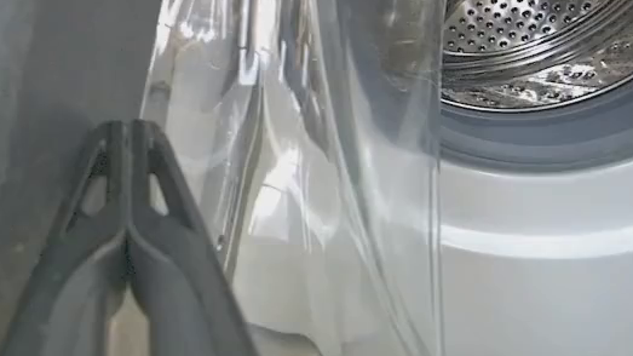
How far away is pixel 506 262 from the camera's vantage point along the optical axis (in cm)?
62.9

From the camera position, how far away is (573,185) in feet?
1.962

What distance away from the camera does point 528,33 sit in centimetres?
85.1

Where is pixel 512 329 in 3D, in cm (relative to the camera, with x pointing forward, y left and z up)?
(68.1, -18.5, -14.8)

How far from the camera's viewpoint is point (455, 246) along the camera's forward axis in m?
0.621

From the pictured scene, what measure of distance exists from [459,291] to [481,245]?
57 millimetres

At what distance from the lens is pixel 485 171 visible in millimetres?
595

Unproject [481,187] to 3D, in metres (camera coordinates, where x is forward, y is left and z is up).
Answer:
(0.604, -0.143, -0.006)

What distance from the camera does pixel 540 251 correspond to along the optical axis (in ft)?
2.049

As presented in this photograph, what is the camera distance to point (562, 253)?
2.041 feet

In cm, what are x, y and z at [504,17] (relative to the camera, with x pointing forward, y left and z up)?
(85.4, -24.1, 21.4)

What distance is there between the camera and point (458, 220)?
2.046 ft

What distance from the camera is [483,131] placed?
588 mm
